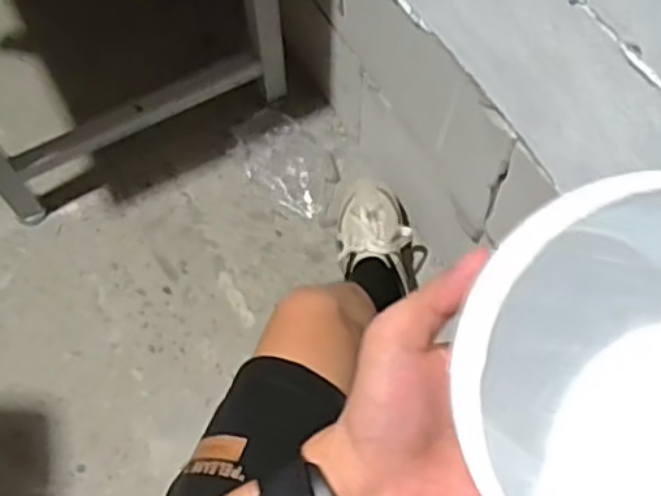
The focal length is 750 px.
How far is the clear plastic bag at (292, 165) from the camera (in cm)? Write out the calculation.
Endpoints: (234, 128), (332, 222)
True size ≈ 21.2 cm
Apparent size = √((332 - 234)² + (222 - 128)²) = 136 px
Distance from the camera = focal length · true size / apparent size = 750 · 21.2 / 136 = 116.9 cm
